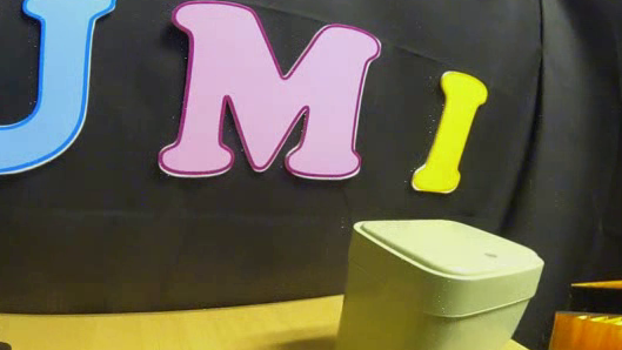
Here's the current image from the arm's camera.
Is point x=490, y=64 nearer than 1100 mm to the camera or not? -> yes
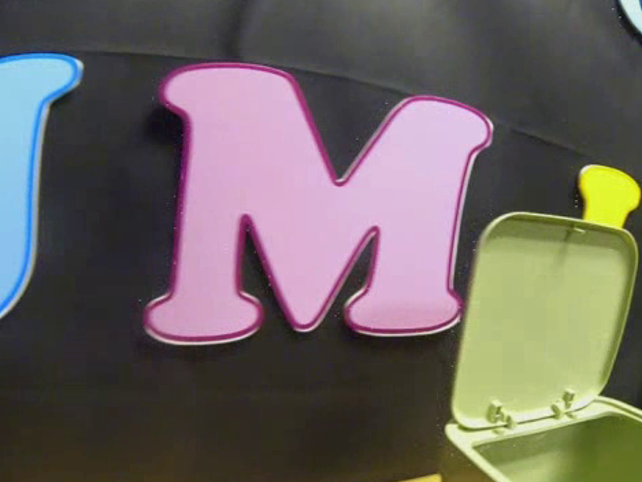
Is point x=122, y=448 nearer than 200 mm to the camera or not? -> no
